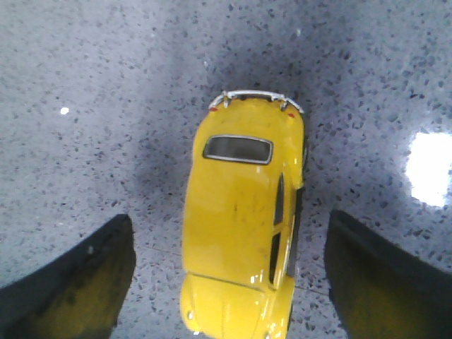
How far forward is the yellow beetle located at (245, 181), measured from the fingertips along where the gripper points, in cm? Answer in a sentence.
The yellow beetle located at (245, 181) lies ahead of the gripper tips, along the gripper axis, by 1.4cm.

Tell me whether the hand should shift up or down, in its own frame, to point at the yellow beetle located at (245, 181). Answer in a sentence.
To aim directly at the yellow beetle located at (245, 181), the end effector must shift, in its own frame, up.

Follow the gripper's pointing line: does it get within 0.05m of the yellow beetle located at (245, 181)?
Yep

